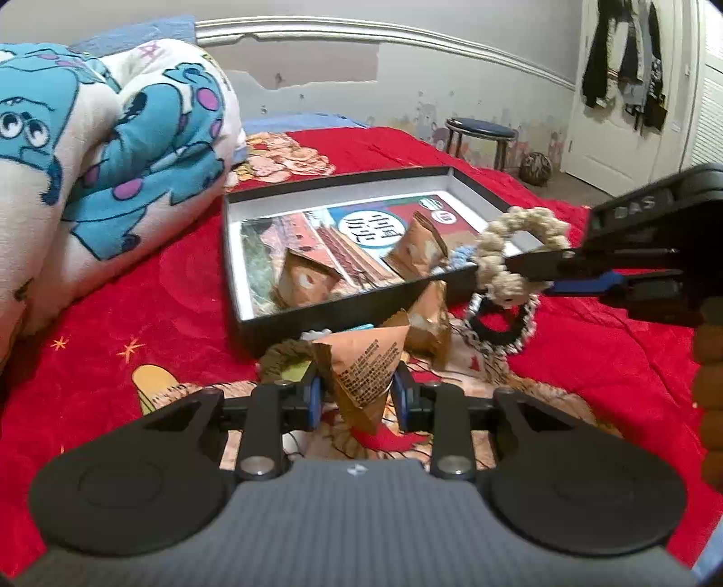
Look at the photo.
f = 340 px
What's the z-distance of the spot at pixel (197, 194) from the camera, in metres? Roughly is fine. 0.35 metres
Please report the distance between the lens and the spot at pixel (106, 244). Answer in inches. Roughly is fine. 11 inches
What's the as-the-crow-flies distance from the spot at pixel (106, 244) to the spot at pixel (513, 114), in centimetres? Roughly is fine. 223 centimetres
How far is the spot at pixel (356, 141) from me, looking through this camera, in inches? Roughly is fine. 27 inches
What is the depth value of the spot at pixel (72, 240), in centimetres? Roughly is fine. 25 centimetres
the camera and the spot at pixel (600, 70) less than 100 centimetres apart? nope
